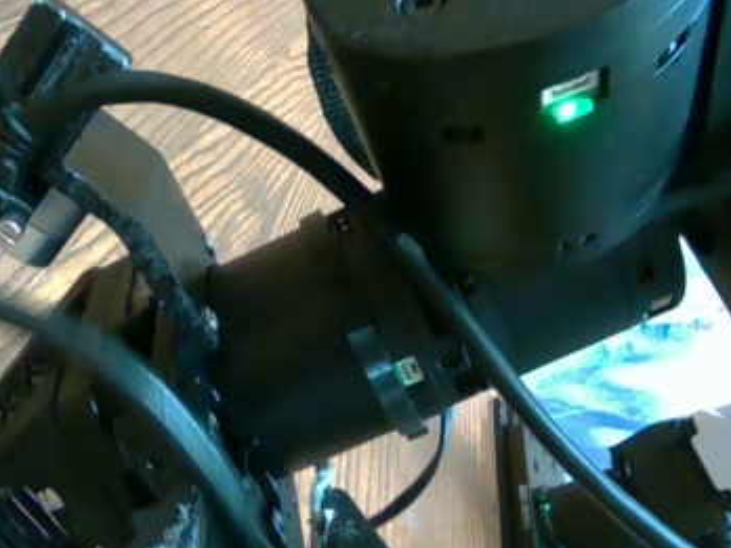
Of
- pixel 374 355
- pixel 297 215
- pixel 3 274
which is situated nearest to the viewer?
pixel 374 355

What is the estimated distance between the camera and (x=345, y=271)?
15.3 cm

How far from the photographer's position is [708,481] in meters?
0.439

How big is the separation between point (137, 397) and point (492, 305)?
7.7 cm

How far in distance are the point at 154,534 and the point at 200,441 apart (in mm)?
54

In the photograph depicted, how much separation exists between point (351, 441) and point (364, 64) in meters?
0.094

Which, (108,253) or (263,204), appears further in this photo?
(263,204)

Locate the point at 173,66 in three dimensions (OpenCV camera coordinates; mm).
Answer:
(-132, -143, 456)

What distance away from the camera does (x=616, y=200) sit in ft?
0.403

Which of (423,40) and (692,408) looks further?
(692,408)

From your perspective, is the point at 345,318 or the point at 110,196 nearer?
the point at 110,196

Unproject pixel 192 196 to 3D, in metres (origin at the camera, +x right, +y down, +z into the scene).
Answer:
(-0.103, -0.046, 0.394)

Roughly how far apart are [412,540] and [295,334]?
0.308 metres

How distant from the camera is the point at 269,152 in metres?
0.519

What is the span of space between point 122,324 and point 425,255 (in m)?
0.069

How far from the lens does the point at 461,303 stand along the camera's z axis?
0.143 metres

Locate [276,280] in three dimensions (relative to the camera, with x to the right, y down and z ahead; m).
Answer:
(-0.021, 0.001, 0.156)

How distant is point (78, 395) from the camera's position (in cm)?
13.1

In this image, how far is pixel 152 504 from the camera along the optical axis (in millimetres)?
140

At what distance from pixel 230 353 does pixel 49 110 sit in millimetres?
65

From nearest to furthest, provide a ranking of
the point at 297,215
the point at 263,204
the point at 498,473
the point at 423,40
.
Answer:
the point at 423,40
the point at 263,204
the point at 297,215
the point at 498,473

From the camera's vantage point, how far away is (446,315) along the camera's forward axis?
0.468 feet

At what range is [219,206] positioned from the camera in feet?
1.361
